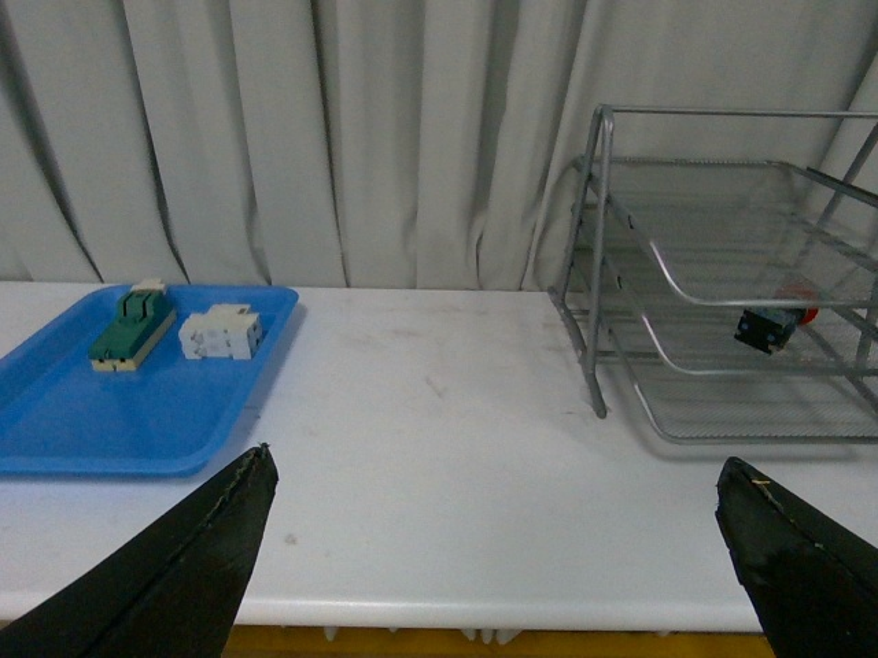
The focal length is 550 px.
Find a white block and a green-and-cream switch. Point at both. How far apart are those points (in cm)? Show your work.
White block: pixel (220, 333), depth ≈ 58.1 cm
Green-and-cream switch: pixel (132, 326), depth ≈ 59.2 cm
Offset in the image plane ≈ 10.1 cm
Depth offset = 59.2 − 58.1 = 1.1 cm
Straight-line distance = √(offset in the image plane² + depth offset²) = √(10.1² + 1.1²) = 10.2 cm
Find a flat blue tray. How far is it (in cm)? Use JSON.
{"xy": [82, 411], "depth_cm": 51.9}
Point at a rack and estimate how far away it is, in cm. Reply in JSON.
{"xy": [604, 261], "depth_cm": 54.7}
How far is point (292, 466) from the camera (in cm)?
46.2
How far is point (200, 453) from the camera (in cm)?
42.8
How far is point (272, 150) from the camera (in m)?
0.631
